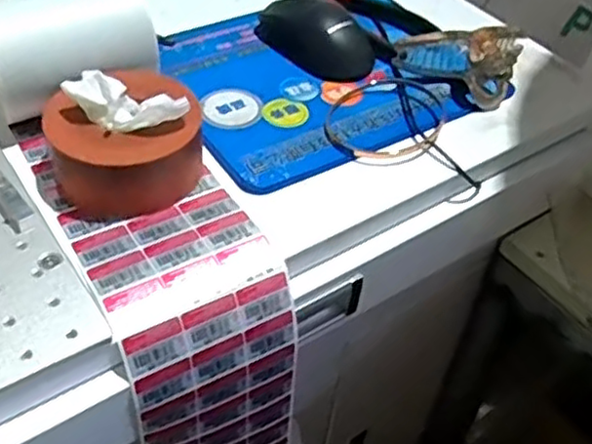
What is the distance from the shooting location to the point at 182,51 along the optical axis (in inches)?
22.42

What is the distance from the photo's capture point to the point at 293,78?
0.547 m

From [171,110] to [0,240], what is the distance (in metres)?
0.128

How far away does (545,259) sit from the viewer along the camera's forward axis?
1.920 feet

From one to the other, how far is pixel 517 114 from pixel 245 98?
215 millimetres

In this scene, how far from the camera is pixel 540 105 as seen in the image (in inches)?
22.51

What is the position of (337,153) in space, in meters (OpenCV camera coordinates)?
(0.030, -0.048, 0.486)

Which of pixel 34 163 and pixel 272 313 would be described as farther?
pixel 34 163

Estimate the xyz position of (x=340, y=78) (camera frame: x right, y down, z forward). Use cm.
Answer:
(3.6, -11.5, 55.4)

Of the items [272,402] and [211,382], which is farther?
[272,402]

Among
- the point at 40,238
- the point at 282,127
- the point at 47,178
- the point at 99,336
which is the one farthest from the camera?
the point at 282,127

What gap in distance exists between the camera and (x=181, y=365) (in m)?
0.398

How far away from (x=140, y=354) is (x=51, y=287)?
0.064m

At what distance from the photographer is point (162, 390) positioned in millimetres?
397

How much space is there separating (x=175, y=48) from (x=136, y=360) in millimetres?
294

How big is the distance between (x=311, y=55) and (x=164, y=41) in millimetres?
127

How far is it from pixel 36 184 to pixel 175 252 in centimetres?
11.2

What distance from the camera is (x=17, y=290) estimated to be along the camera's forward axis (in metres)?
0.384

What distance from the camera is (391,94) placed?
1.779ft

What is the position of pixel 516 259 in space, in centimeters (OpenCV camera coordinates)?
(19.0, 3.2, 60.1)

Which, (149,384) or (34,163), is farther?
(34,163)

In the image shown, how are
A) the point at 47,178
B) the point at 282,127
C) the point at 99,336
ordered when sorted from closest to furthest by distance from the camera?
the point at 99,336 → the point at 47,178 → the point at 282,127

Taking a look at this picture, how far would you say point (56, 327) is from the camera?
36.9cm
